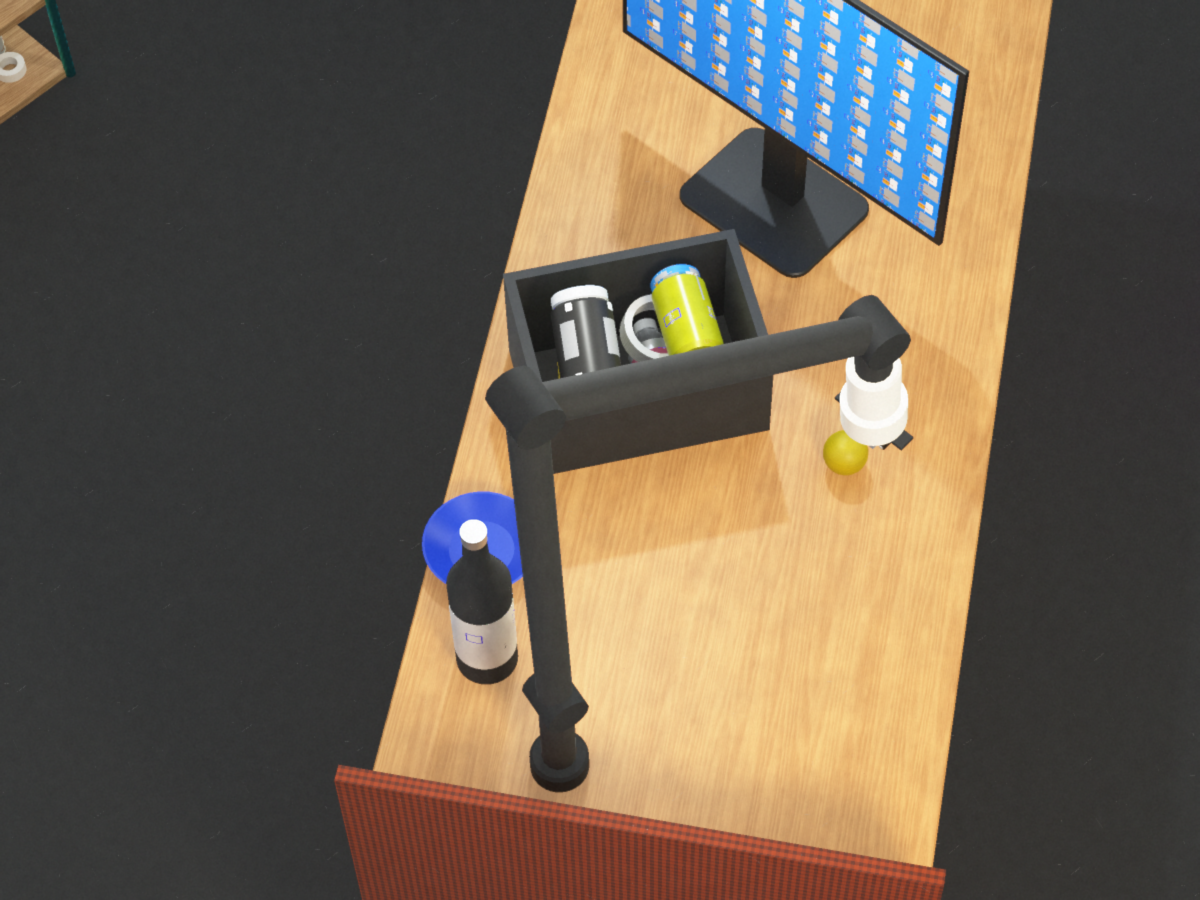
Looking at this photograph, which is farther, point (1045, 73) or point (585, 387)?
point (1045, 73)

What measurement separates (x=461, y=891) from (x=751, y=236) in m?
0.969

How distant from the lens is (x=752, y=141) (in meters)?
3.644

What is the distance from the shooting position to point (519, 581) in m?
3.290

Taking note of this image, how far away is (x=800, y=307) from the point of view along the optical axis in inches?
138.02

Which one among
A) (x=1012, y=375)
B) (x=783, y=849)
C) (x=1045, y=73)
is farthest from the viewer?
(x=1045, y=73)

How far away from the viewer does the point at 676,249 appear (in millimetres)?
3351

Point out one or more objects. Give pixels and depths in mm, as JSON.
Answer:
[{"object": "jar", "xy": [684, 310], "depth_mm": 3302}]

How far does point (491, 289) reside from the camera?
15.082 ft

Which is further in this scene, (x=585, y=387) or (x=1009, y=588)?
(x=1009, y=588)

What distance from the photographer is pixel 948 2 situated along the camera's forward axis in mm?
3786

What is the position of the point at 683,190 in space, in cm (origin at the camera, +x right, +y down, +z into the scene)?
(11.3, -35.2, 360.0)

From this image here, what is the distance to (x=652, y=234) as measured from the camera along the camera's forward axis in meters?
3.574

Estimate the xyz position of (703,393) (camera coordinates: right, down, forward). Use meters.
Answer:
(0.129, -0.070, 3.295)

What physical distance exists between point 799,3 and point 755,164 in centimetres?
42.1

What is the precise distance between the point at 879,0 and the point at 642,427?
33.17 inches

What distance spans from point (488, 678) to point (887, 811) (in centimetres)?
50.2

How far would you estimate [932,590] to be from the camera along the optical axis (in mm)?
3274
